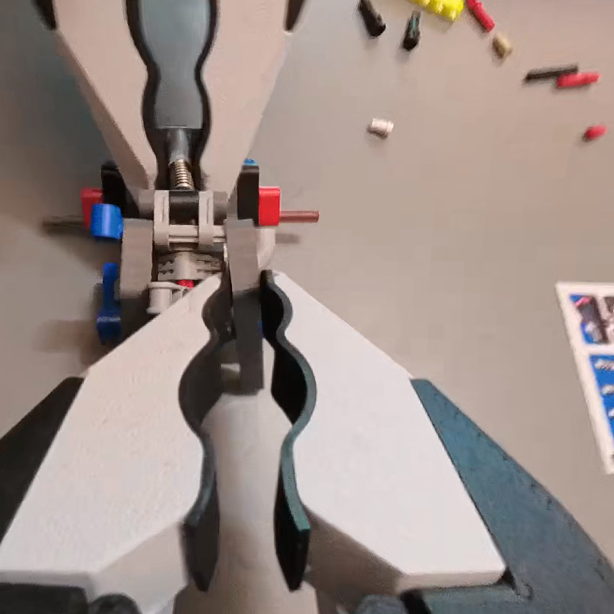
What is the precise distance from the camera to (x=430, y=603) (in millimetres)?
61

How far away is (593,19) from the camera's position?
32.4cm

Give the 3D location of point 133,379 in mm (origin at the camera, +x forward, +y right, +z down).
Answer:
(90, -32, 13)

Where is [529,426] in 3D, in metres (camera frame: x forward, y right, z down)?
(0.210, 0.083, 0.046)

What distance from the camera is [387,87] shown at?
262 mm

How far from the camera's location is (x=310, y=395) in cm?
9.1

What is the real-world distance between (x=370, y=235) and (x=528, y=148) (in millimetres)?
102

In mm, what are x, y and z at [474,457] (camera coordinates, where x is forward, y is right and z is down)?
(82, 25, 23)

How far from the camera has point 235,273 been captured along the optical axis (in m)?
0.139

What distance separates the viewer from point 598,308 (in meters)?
0.242

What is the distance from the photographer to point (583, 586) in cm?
6.6

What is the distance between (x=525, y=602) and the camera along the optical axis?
0.063m

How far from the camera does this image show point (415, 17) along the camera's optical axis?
27.8 cm
